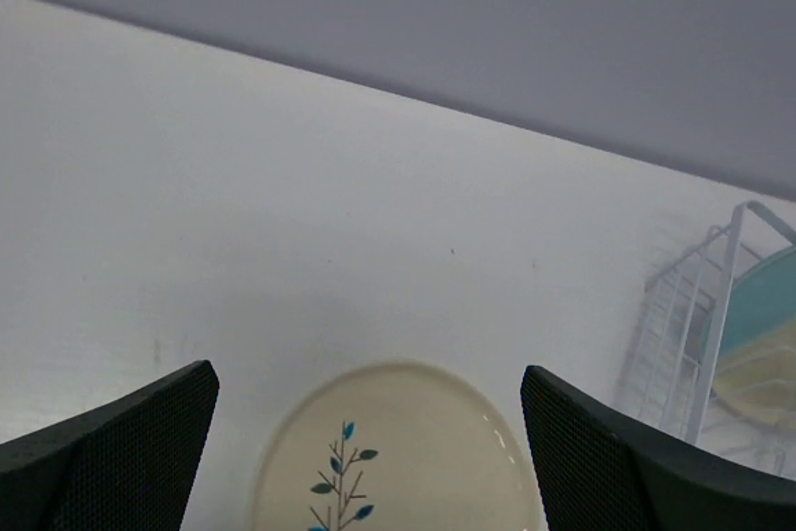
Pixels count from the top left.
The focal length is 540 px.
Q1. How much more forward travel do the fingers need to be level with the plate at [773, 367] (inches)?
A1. about 6.5 inches

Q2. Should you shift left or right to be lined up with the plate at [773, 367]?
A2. right

